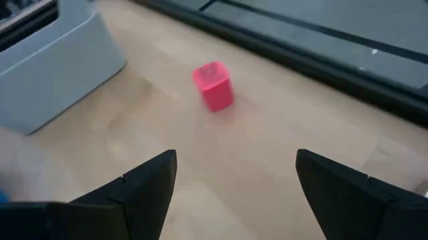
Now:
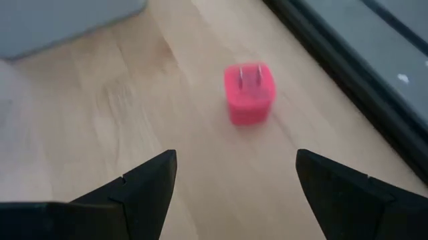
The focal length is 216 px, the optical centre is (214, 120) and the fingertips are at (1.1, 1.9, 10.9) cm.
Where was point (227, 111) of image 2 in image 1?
[204, 103]
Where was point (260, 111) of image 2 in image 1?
[224, 87]
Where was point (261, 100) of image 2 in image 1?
[222, 79]
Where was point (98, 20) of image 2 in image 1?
[95, 81]
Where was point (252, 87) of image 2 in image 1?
[213, 76]
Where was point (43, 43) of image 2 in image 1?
[56, 111]
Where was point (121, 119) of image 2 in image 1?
[129, 139]
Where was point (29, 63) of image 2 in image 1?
[48, 129]
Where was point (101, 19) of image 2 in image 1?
[97, 80]
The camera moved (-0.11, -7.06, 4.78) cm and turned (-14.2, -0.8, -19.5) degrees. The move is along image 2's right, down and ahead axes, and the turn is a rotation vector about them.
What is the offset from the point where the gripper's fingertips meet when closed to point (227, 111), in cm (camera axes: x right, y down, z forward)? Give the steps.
Same point in image 1: (204, 103)
Lens distortion: small
Corrected for the turn = (204, 103) rotated by (14.2, 0.8, 19.5) degrees = (222, 46)
Disparity in y = 46 - 111 = -65 px
Pixels from centre = 46 - 120 = -74 px
Depth = (focal length * move down - pixels from centre * move ahead) / disparity = (216 * (-7.06) - (-74) * 4.78) / (-65) = (-1524.96 - (-353.72)) / (-65) = -1171.24 / (-65) = 18.0 cm
Right of the camera = (x - centre x) * depth / focal length = (227 - 214) * 18.0 / 216 = 1.1 cm
Down from the camera = (y - centre y) * depth / focal length = (111 - 120) * 18.0 / 216 = -0.8 cm
From the fingertips = (right, down, depth) - fingertips = (1.1, -0.8, 18.0) - (1.1, 1.9, 10.9) = (0.0, -2.7, 7.1) cm
Would the fingertips close on that exact spot? no
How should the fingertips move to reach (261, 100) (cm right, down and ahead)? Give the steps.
Same point in image 1: (222, 79)
Lens distortion: small
Corrected for the turn = (222, 79) rotated by (14.2, 0.8, 19.5) degrees = (250, 27)
Disparity in y = 27 - 100 = -73 px
Pixels from centre = 27 - 120 = -93 px
Depth = (focal length * move down - pixels from centre * move ahead) / disparity = (216 * (-7.06) - (-93) * 4.78) / (-73) = (-1524.96 - (-444.54)) / (-73) = -1080.42 / (-73) = 14.8 cm
Right of the camera = (x - centre x) * depth / focal length = (261 - 214) * 14.8 / 216 = 3.2 cm
Down from the camera = (y - centre y) * depth / focal length = (100 - 120) * 14.8 / 216 = -1.4 cm
From the fingertips = (right, down, depth) - fingertips = (3.2, -1.4, 14.8) - (1.1, 1.9, 10.9) = (2.1, -3.3, 3.9) cm
Would the fingertips close on that exact spot? no
